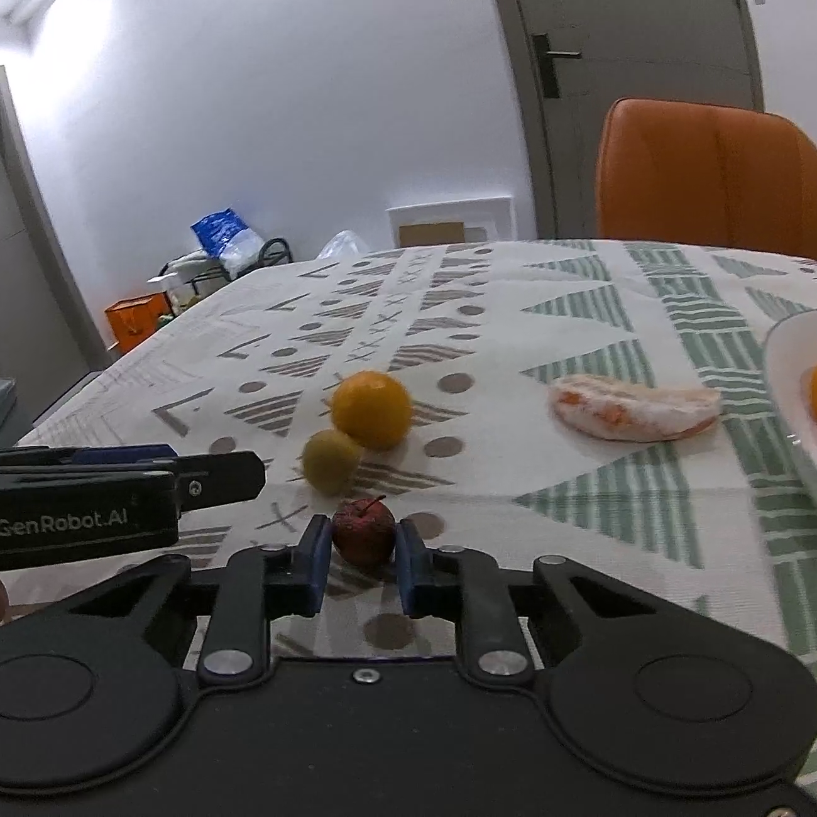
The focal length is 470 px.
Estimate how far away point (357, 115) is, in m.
1.461
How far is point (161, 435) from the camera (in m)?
0.281
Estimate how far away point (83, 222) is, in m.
2.186
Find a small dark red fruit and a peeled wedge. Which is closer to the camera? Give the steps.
Small dark red fruit: pixel (361, 526), depth ≈ 13.0 cm
Peeled wedge: pixel (599, 406), depth ≈ 18.8 cm
Depths: 13.0 < 18.8
Closer to the camera: small dark red fruit
